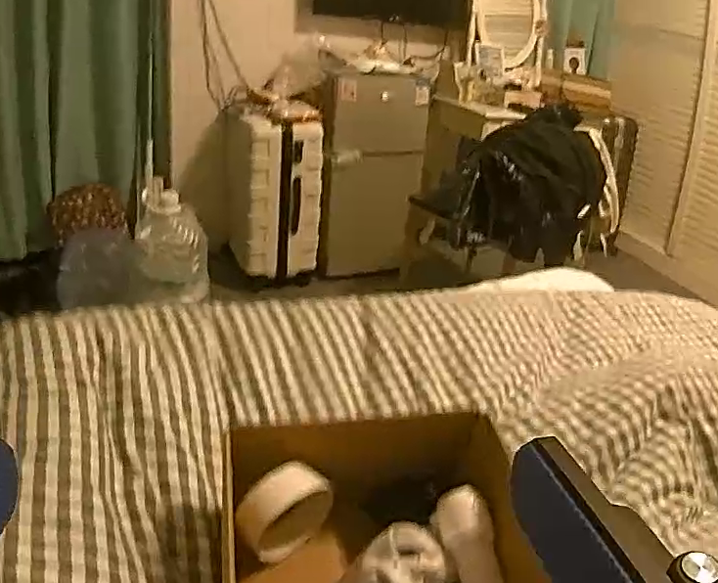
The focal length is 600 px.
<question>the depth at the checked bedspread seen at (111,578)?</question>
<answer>35 cm</answer>
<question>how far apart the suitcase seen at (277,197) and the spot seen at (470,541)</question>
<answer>179 cm</answer>
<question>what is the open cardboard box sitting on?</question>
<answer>the bed</answer>
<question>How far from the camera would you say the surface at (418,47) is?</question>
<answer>251 cm</answer>
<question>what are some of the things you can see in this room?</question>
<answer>there's a bed with a checked cover, an open cardboard box, a small fridge, a white suitcase, a big clear plastic bottle, a dressing table with a mirror, a chair with dark clothes on it and green curtains.</answer>
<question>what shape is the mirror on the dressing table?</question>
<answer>it's oval.</answer>
